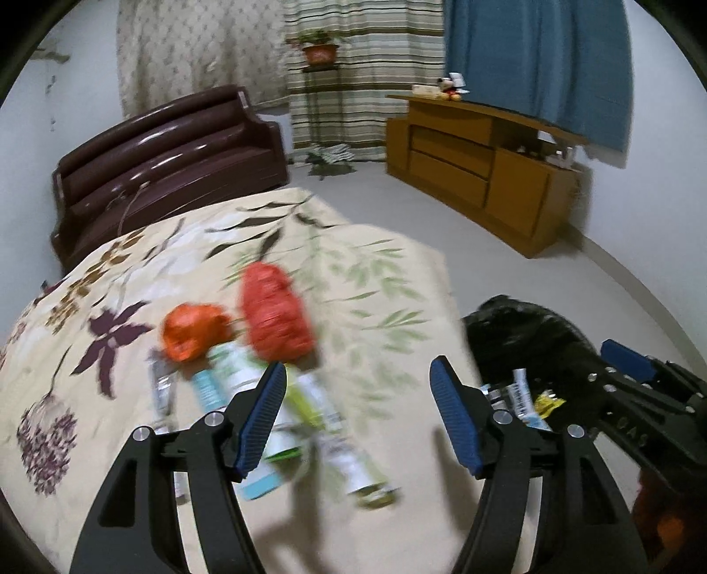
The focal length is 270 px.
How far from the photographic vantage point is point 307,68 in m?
1.516

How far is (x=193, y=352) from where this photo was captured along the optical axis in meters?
0.163

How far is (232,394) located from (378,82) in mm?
2484

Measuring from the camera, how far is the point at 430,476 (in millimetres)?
122

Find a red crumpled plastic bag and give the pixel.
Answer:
(271, 316)

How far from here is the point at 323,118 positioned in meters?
1.947

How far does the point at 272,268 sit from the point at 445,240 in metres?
1.310

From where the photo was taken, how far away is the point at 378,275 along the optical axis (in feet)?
0.775

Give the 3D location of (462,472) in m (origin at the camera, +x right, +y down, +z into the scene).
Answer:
(0.059, 0.099, 0.121)

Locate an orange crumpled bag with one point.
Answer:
[192,331]

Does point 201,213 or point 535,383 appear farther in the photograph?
point 201,213

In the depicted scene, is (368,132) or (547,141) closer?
(547,141)

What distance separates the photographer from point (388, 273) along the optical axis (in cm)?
23.6

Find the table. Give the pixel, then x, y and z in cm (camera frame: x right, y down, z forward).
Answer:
[389,273], at (2.8, -2.0, 23.6)

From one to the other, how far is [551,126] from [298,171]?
6.799ft

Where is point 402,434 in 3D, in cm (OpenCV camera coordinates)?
(2.6, 7.9, 14.1)

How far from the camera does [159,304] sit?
0.739 ft

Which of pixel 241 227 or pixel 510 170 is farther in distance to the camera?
pixel 510 170

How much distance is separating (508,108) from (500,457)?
201.6 cm

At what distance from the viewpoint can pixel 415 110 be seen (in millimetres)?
1399
